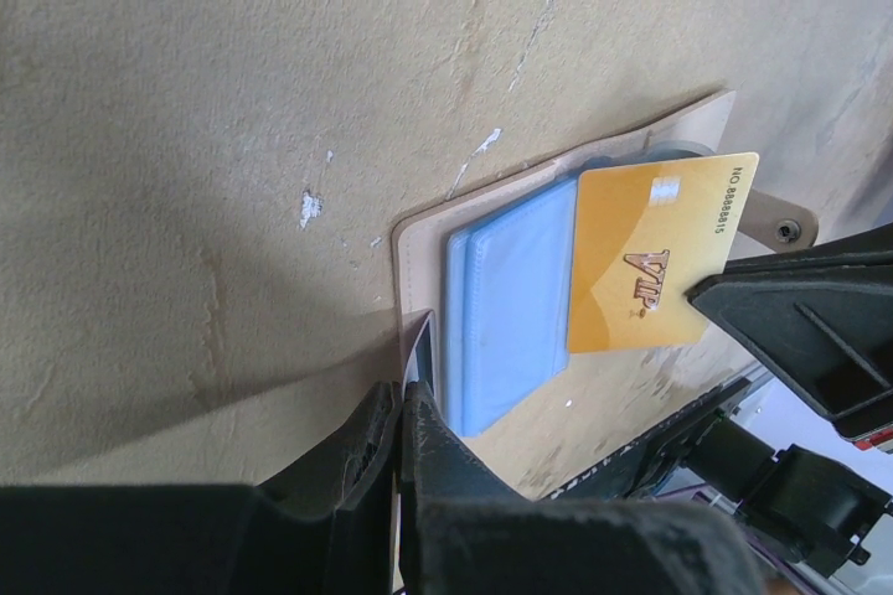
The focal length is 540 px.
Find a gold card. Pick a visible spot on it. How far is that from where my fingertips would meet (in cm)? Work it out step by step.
Where the fingertips would meet: pixel (402, 393), depth ≈ 14.8 cm
Gold card: pixel (657, 210), depth ≈ 17.2 cm
Forward = object depth - fingertip depth = 17.2 - 14.8 = 2.4 cm
Right of the fingertips ≈ 8.1 cm
Down from the fingertips ≈ -5.5 cm
Straight-line distance = √(forward² + right² + down²) = √(2.4² + 8.1² + (-5.5)²) = 10.1 cm
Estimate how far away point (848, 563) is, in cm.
39.9
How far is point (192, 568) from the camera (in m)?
0.029
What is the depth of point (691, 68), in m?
0.187
